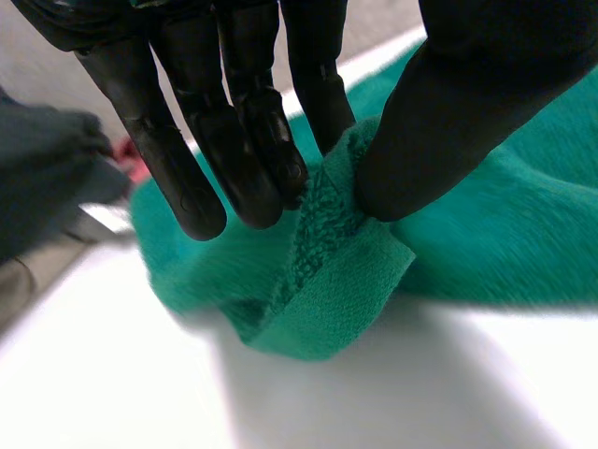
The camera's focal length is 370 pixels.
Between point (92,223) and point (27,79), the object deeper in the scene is point (27,79).
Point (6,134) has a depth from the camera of 303 millimeters.
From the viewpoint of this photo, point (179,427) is 144 millimeters away.
